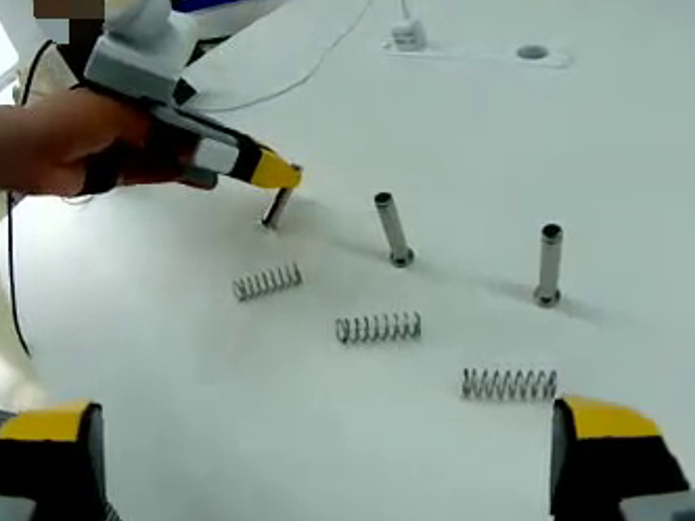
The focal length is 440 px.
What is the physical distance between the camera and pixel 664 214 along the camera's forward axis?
25.3cm

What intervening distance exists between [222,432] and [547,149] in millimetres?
323

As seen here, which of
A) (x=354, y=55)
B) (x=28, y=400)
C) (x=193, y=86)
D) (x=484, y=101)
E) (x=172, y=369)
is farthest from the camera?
(x=28, y=400)

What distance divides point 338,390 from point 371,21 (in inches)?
24.76

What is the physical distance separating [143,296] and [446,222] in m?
0.262

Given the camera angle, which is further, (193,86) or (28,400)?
(28,400)

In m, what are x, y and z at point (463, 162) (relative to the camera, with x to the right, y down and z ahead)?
(0.098, -0.080, 0.353)

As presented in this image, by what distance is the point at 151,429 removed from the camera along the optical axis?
10.31 inches

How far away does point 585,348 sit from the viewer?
219 mm

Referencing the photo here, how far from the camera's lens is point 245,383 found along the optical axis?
27.1 cm

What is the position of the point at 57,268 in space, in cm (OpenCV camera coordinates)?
(-33.8, 2.1, 43.7)

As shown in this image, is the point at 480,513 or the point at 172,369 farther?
the point at 172,369

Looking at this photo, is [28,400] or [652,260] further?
[28,400]

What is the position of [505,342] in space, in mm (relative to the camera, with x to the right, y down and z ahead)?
(90, 49, 240)

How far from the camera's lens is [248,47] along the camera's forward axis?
768mm

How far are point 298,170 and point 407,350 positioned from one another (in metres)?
0.167

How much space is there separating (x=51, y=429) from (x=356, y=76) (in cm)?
52.6

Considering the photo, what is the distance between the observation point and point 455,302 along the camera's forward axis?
26.8cm

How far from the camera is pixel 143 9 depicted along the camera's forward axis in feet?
0.701

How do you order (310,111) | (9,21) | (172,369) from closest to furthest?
1. (172,369)
2. (310,111)
3. (9,21)

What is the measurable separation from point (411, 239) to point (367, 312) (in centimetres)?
6.6

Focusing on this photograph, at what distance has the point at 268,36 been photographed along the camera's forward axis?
0.774 meters

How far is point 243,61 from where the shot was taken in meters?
0.707
